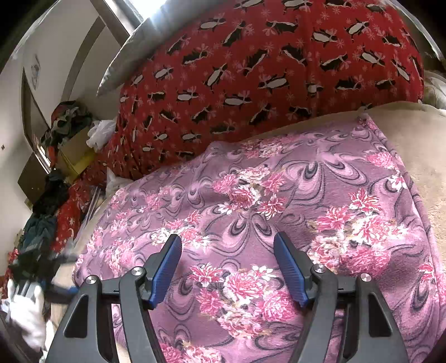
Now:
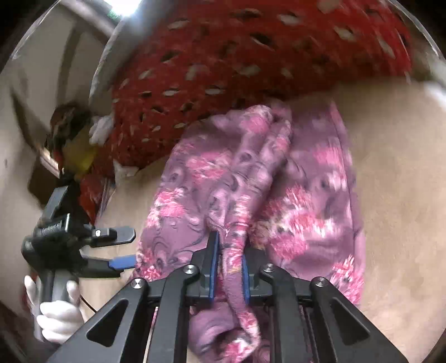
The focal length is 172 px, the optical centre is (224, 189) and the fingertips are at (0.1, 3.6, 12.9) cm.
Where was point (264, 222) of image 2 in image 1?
[331, 238]
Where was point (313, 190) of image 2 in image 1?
[379, 195]
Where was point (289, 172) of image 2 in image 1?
[349, 178]
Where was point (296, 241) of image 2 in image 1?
[376, 254]
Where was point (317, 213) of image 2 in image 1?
[389, 219]
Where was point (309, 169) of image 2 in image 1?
[368, 174]
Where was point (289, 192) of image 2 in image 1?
[355, 199]
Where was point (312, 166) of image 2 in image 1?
[370, 171]
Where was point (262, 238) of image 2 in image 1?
[333, 259]
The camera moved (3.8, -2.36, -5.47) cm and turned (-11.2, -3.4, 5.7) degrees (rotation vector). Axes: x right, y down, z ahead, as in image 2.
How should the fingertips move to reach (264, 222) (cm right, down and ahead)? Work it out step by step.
Match in image 1: (331, 238)
Lens distortion: too large to triangulate
Estimated depth ≈ 14.0 cm
Right of the camera = (x - centre x) × depth / focal length = (264 - 224) × 14.0 / 172 = 3.3 cm
Down from the camera = (y - centre y) × depth / focal length = (222 - 189) × 14.0 / 172 = 2.7 cm
Offset = (right, down, depth) - fingertips = (3.3, 2.7, 14.0) - (0.1, 3.6, 12.9) = (3.2, -0.9, 1.1) cm
Between the fingers? maybe
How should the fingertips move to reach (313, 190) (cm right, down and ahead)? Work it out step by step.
Match in image 1: (379, 195)
Lens distortion: too large to triangulate
Estimated depth ≈ 12.9 cm
Right of the camera ≈ 7.3 cm
Down from the camera ≈ 0.1 cm
Offset = (right, down, depth) - fingertips = (7.3, 0.1, 12.9) - (0.1, 3.6, 12.9) = (7.2, -3.5, 0.0) cm
Between the fingers? no
